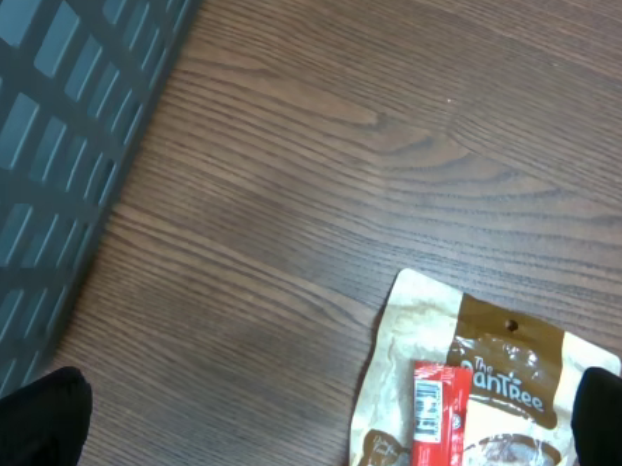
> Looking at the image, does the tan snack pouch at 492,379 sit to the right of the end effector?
yes
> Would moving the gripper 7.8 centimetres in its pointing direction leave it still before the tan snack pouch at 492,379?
yes
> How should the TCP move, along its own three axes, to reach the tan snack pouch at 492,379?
9.9 centimetres to the right, then 12.3 centimetres down, then 13.2 centimetres forward
